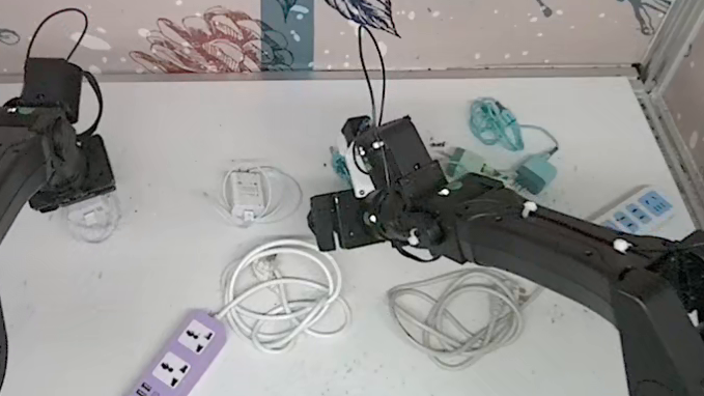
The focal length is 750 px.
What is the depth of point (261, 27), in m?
1.236
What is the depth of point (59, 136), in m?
0.725
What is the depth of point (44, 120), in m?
0.711
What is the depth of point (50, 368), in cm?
89.8
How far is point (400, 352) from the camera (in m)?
0.923
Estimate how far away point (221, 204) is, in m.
1.075
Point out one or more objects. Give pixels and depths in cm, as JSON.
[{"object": "purple power strip", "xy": [171, 379], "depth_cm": 88.0}]
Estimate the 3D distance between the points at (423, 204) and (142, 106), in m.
0.684
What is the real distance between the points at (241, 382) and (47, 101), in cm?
40.5
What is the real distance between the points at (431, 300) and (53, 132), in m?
0.536
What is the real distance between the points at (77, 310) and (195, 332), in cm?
16.5
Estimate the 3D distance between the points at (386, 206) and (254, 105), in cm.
52.6
